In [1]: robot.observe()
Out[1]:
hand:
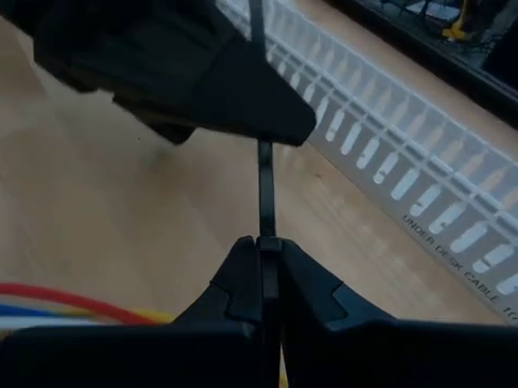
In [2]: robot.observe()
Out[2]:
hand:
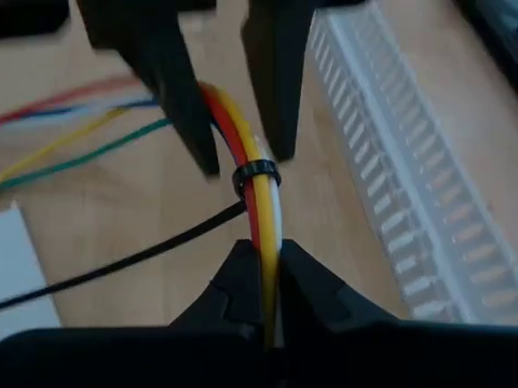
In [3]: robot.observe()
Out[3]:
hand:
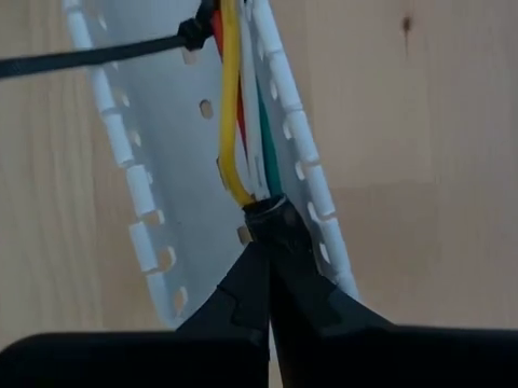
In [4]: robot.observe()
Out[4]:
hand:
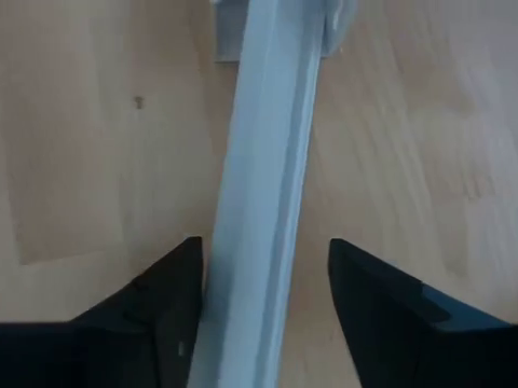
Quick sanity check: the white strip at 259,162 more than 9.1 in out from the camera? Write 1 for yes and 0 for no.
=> 0
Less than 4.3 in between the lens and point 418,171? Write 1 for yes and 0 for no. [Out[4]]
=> 0
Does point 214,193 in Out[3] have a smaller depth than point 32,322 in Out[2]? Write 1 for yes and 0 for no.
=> 1
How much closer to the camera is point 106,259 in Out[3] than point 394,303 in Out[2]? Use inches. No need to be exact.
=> 4
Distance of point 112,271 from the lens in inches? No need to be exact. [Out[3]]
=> 5
